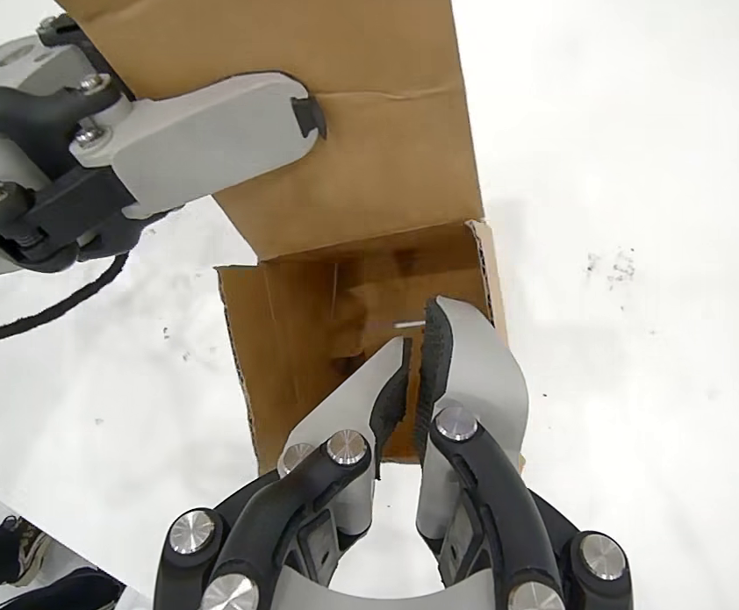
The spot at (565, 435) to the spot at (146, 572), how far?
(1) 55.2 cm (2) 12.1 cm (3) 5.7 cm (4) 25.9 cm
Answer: 4
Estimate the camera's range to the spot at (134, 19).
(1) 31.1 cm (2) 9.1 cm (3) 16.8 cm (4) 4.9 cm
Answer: 2
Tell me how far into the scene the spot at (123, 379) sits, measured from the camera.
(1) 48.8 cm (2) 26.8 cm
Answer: 2
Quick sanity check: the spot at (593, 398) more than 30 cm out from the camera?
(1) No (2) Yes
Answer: 1
